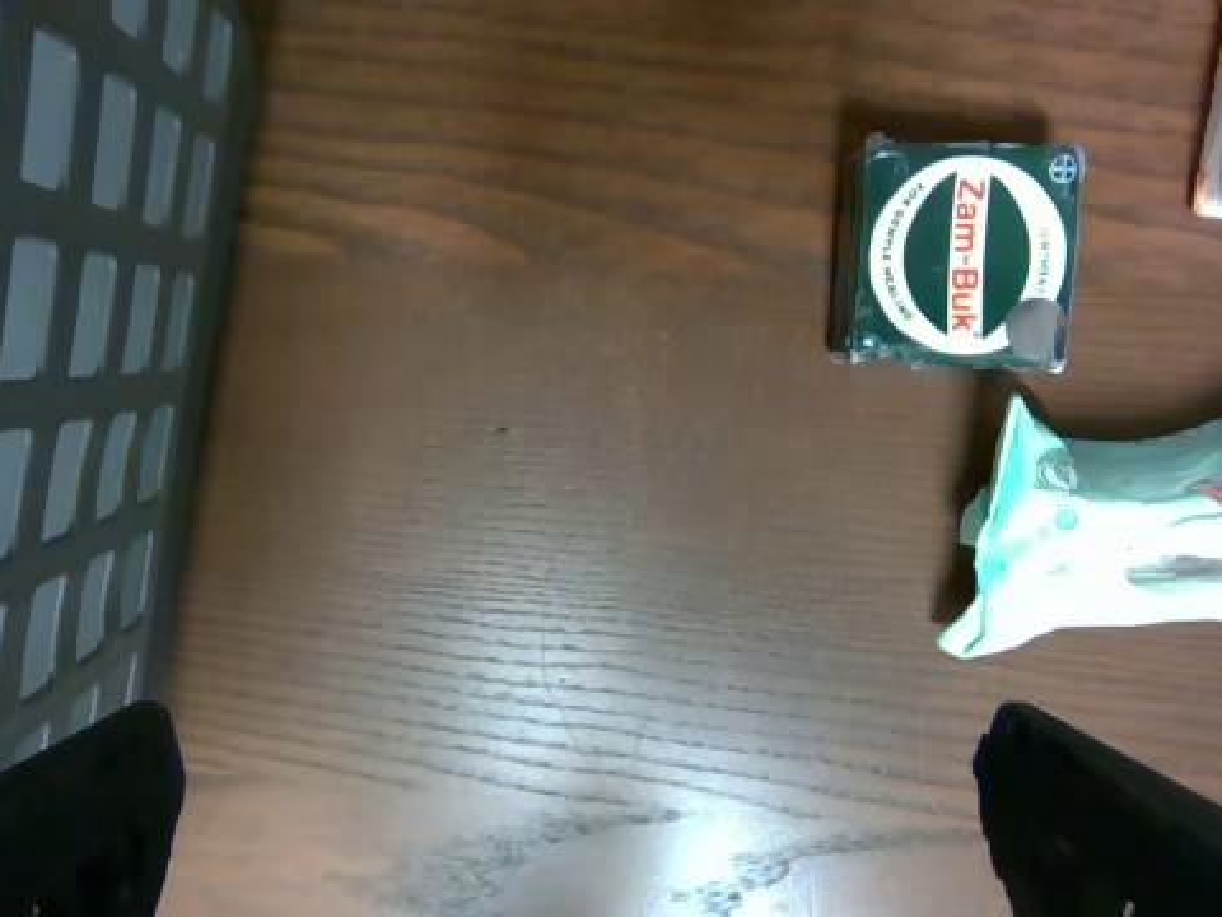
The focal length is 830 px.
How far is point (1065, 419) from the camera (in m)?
0.260
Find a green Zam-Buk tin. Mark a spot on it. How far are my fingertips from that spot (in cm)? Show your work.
Where the fingertips would meet: pixel (561, 753), depth ≈ 9.5 cm
Green Zam-Buk tin: pixel (958, 225), depth ≈ 23.1 cm
Ahead = object depth - fingertip depth = 23.1 - 9.5 = 13.6 cm
Right of the fingertips ≈ 11.0 cm
Down from the fingertips ≈ -10.0 cm
Total distance = sqrt(ahead^2 + right^2 + down^2) = sqrt(13.6^2 + 11.0^2 + (-10.0)^2) = 20.1 cm
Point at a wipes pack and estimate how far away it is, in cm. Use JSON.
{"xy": [1202, 523], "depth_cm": 22.4}
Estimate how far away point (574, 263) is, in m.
0.264
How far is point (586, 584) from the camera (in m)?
0.275
